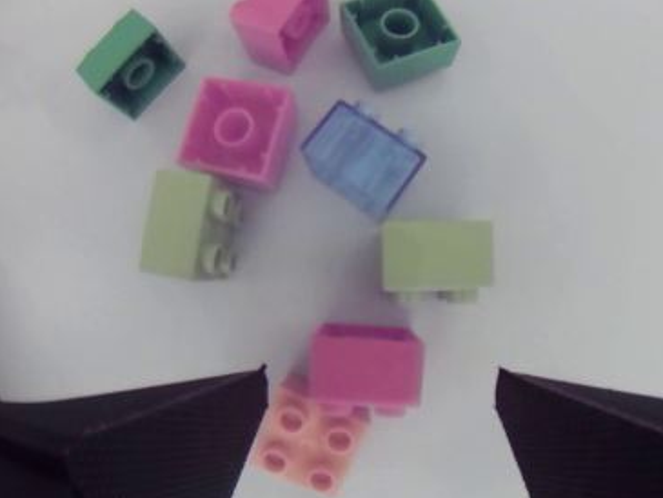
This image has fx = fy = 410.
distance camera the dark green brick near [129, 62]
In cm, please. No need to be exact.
11 cm
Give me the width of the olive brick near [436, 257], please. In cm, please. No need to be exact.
2 cm
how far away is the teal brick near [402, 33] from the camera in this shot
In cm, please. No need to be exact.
13 cm
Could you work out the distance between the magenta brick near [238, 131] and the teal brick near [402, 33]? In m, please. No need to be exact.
0.07 m
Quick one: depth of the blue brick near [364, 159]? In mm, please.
114 mm
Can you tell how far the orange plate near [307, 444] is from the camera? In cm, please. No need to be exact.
12 cm
